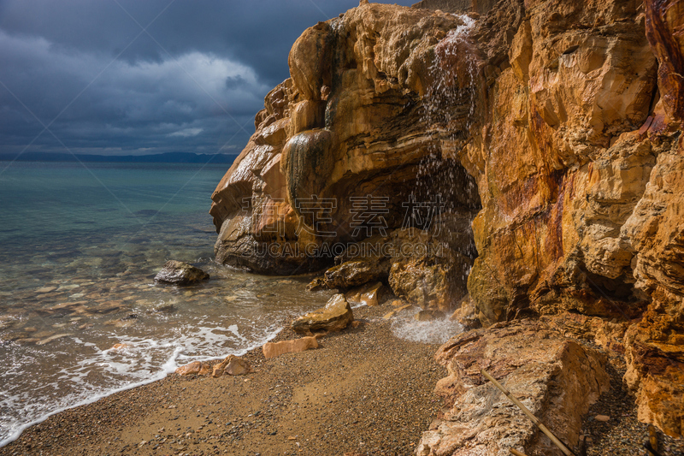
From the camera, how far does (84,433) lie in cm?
368

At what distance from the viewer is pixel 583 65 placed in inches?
124

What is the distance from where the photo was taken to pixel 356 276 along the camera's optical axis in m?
8.10

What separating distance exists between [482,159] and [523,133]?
98 cm

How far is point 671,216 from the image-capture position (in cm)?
223

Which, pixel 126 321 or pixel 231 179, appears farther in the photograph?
pixel 231 179

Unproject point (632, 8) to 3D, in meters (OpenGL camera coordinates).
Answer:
(2.36, 1.78, -2.97)

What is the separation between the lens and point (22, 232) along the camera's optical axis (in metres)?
16.9

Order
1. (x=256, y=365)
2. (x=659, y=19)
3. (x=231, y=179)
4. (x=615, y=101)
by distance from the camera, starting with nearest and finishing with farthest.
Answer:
(x=659, y=19) < (x=615, y=101) < (x=256, y=365) < (x=231, y=179)

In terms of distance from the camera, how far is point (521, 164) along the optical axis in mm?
4426

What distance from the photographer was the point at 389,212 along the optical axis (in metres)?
9.43

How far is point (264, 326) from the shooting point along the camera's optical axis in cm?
659

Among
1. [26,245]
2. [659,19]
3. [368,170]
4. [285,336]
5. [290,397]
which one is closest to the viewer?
[659,19]

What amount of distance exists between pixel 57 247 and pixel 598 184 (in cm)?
1702

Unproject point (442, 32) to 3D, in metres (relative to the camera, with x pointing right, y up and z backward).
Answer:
(1.54, 2.99, -5.60)

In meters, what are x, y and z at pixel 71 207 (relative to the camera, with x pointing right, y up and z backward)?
(-19.38, 1.47, -26.17)

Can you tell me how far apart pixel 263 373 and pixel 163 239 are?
518 inches

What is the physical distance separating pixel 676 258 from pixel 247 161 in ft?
34.9

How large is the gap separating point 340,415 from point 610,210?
2971 millimetres

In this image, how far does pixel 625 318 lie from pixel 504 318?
140cm

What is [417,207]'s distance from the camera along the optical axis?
9.12 metres

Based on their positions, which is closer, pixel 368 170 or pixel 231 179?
pixel 368 170

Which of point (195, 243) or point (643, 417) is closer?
point (643, 417)
